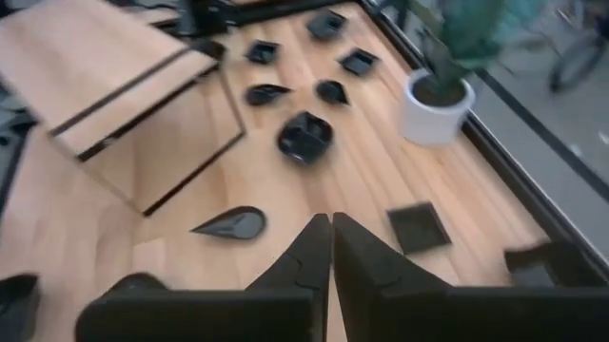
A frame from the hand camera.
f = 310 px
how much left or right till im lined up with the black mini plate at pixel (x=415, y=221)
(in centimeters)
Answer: Roughly 13.4 cm right.
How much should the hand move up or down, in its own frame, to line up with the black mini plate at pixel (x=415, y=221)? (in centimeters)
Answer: The gripper should go 14.1 cm down.
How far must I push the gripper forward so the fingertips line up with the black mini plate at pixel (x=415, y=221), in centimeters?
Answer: Roughly 25.3 cm ahead of the tips.
